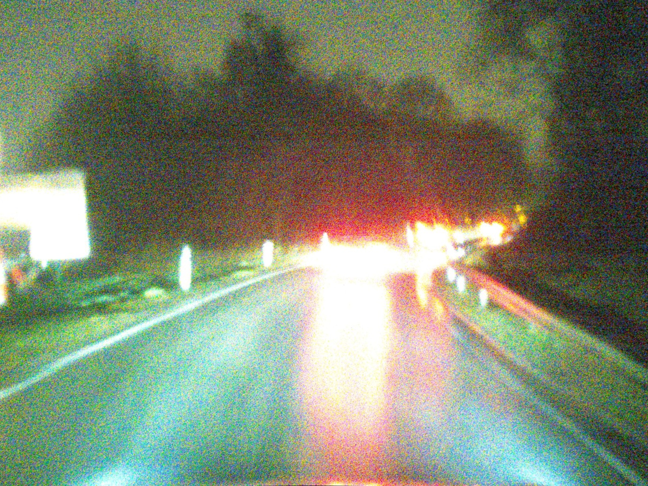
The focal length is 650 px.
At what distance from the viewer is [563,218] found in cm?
2723

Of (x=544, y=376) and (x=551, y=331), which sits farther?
(x=551, y=331)

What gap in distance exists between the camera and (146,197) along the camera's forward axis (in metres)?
41.3

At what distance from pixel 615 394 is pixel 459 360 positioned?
2.34 m

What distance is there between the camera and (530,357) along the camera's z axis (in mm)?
8828

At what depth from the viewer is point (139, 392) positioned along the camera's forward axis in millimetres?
6358

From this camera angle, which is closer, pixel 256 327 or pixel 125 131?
pixel 256 327

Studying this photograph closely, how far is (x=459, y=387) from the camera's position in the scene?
23.4ft

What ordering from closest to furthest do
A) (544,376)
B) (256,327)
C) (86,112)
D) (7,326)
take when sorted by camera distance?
(544,376) < (86,112) < (256,327) < (7,326)

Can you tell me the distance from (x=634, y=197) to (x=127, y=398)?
12.8 metres

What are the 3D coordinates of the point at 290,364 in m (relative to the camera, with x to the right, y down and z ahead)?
(-0.41, 1.40, 7.94)

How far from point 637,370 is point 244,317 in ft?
21.7

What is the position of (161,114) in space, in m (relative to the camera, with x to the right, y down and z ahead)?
(-10.15, -7.70, 40.63)

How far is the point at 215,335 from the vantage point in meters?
9.96

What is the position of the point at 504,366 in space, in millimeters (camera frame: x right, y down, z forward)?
(2236, 1468, 8215)

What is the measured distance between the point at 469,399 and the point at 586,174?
46.8 feet

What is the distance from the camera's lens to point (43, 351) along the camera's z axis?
331 inches

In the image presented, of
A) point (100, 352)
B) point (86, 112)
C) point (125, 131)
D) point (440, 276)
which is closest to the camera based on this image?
point (100, 352)

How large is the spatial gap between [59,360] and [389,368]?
13.2ft

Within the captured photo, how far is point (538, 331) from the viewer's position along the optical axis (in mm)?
10102

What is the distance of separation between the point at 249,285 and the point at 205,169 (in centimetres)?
2795

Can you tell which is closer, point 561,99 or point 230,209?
point 561,99

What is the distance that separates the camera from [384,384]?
278 inches
